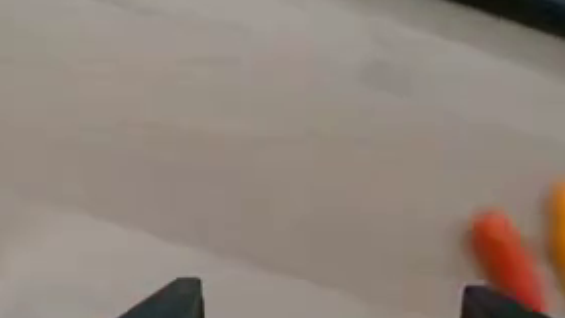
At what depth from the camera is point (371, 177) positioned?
26.3 cm

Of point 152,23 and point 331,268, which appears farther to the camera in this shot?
point 152,23

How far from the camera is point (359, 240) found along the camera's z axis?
248 millimetres

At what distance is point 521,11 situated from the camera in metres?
0.318

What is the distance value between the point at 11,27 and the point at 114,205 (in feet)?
0.295

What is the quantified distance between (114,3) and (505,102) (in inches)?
6.93

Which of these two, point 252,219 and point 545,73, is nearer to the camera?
point 252,219

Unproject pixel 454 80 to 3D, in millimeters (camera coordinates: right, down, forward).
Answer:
(77, -35, 296)

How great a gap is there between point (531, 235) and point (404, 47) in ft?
0.327

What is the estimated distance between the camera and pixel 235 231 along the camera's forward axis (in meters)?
0.240

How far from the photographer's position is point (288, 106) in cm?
27.2

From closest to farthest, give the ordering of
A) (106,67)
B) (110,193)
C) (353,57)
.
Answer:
1. (110,193)
2. (106,67)
3. (353,57)

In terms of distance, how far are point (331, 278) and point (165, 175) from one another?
7.3 cm

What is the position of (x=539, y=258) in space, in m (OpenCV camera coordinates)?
(0.101, 0.039, 0.258)

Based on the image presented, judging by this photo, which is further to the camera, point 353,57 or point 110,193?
point 353,57

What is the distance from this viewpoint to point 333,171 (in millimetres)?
261

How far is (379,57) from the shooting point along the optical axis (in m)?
0.294

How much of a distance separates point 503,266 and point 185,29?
0.526 ft

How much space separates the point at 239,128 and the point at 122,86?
50 millimetres

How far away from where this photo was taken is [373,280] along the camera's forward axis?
0.789 ft

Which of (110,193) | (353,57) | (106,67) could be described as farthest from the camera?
(353,57)

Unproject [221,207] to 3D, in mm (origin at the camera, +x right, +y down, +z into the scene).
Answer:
(-23, 18, 244)

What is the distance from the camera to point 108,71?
0.866ft
